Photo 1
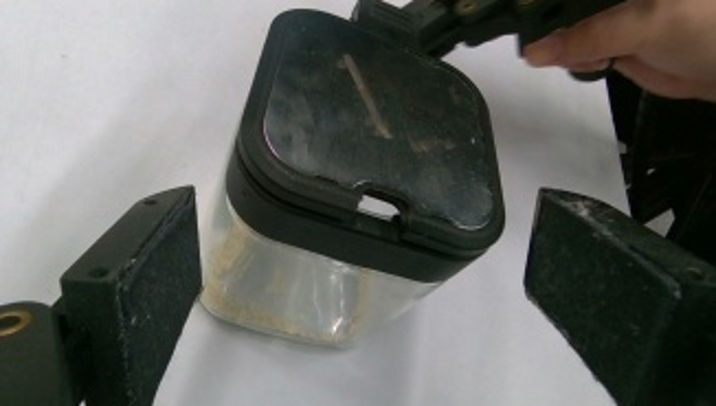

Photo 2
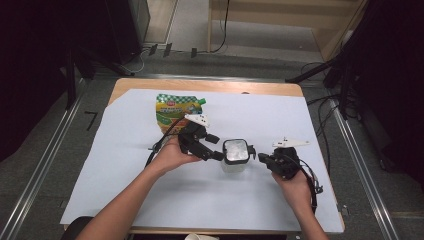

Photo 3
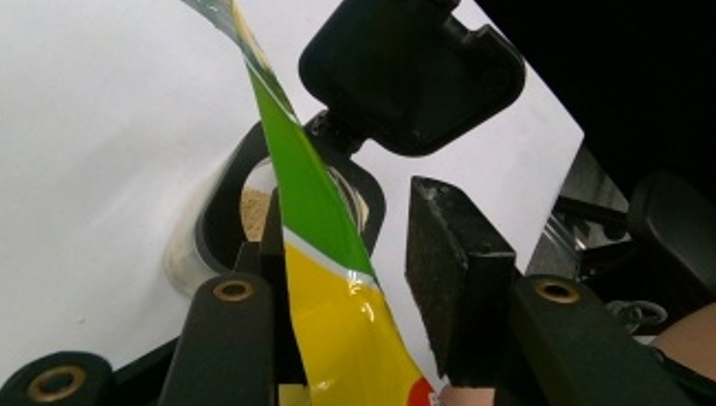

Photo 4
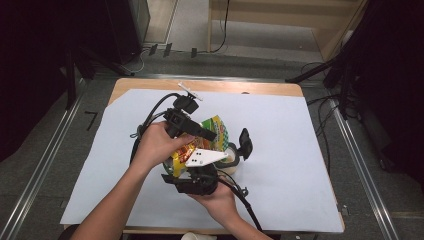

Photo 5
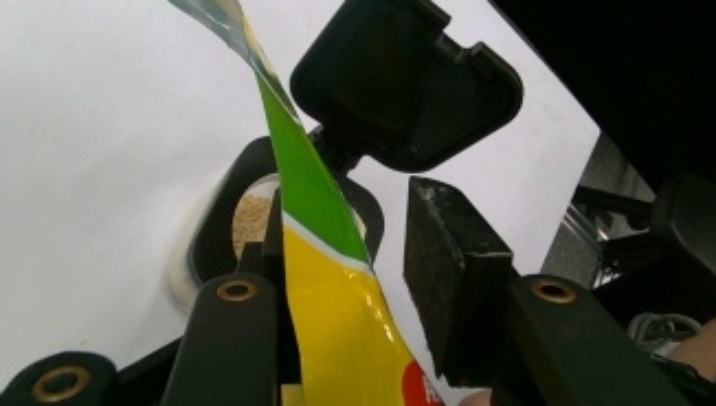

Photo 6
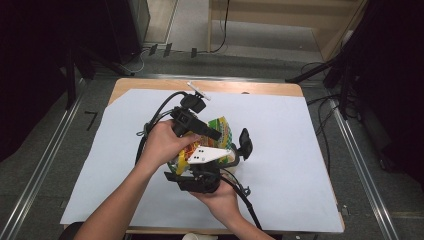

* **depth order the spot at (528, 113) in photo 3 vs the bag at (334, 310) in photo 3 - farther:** the spot at (528, 113) in photo 3
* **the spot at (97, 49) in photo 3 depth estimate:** 253mm
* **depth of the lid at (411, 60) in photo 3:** 183mm
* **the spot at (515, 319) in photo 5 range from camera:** 76mm
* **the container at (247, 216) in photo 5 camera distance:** 190mm
